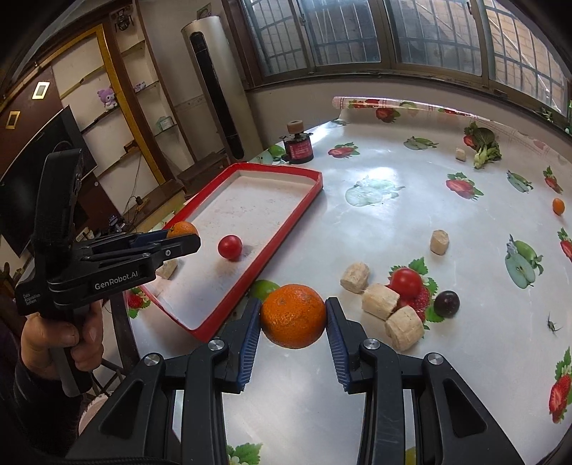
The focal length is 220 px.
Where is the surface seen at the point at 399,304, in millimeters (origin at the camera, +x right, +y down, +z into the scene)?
(104, 56, 188)

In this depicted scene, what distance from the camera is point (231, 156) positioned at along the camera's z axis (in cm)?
196.9

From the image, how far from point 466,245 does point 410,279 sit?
4.72 inches

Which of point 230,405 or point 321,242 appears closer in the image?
point 230,405

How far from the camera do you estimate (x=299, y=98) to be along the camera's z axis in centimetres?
150.7

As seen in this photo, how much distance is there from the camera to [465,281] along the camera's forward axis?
0.619 ft

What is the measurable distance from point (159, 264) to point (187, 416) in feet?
0.465

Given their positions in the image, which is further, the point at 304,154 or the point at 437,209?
the point at 304,154

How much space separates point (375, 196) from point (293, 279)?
0.186 m

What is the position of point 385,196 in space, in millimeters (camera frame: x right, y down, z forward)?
(146, -77, 315)

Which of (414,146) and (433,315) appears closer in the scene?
(433,315)

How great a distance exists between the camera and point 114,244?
0.167m

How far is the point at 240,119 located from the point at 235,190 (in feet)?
5.722

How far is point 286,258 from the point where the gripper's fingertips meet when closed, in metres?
0.148

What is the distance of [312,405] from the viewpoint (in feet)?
0.501

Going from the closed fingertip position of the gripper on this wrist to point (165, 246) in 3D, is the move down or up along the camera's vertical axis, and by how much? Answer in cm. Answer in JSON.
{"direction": "up", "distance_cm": 3.7}

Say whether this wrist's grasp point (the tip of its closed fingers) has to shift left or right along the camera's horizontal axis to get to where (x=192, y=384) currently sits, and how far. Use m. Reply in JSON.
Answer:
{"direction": "left", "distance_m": 0.031}

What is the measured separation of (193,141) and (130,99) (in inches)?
32.91

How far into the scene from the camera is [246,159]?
202.3 cm

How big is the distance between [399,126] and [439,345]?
0.572 meters

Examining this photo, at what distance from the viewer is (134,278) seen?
0.398 feet

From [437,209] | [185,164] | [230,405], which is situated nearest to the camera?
[230,405]

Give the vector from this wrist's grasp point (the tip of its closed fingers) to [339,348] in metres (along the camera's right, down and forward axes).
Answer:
(0.018, 0.004, -0.050)

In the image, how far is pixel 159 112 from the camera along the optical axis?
150.5 cm

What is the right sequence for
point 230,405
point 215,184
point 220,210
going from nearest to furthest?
point 230,405, point 220,210, point 215,184

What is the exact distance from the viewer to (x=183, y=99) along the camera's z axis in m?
1.619

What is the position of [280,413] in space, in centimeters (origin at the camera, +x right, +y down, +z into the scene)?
(-1.0, 14.6, 15.3)
